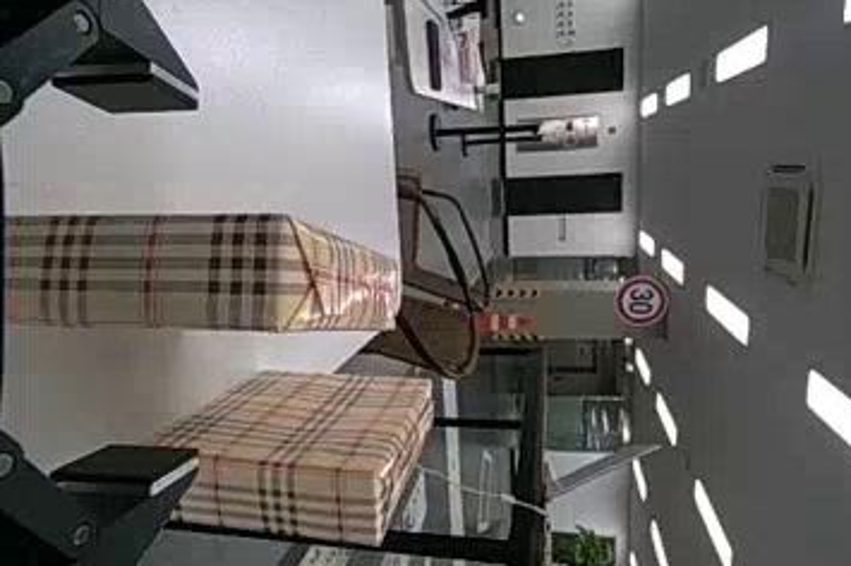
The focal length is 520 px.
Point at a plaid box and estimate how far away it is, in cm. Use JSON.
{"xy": [238, 272], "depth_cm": 12.8}
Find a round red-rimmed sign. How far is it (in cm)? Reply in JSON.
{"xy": [641, 298], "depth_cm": 464.9}
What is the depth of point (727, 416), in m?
5.12
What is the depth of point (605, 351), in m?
9.46
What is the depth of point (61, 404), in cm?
19.3
